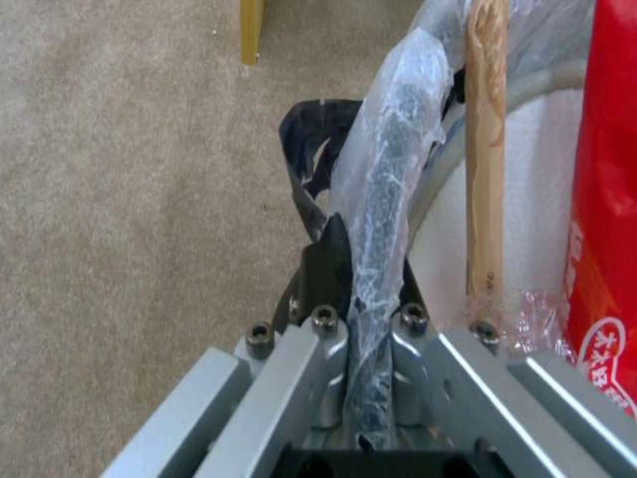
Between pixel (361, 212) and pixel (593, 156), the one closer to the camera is pixel (361, 212).
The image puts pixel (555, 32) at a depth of 148 mm.
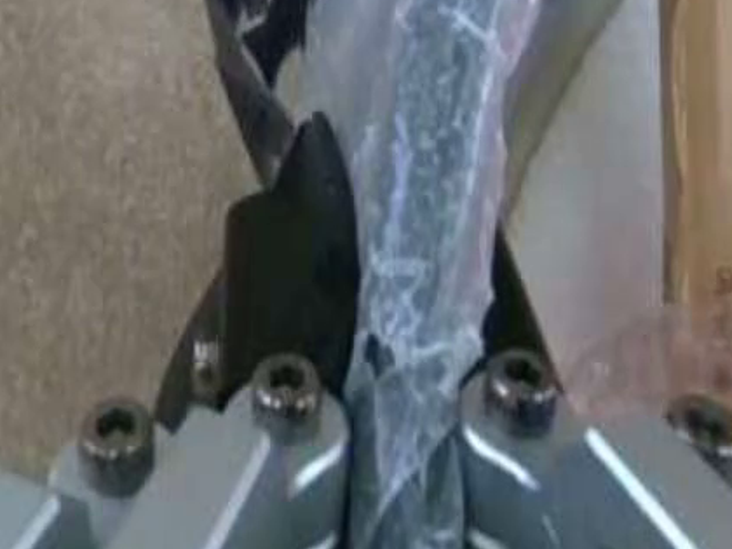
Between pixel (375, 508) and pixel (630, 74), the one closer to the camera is pixel (375, 508).
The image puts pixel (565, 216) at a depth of 188 mm.
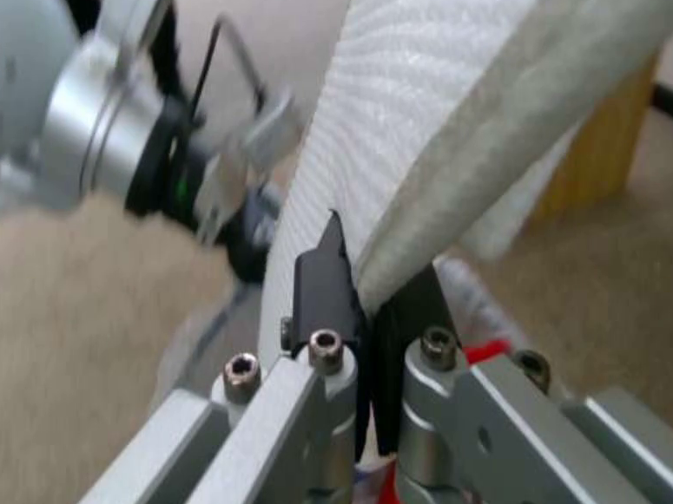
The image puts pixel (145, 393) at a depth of 757 mm.
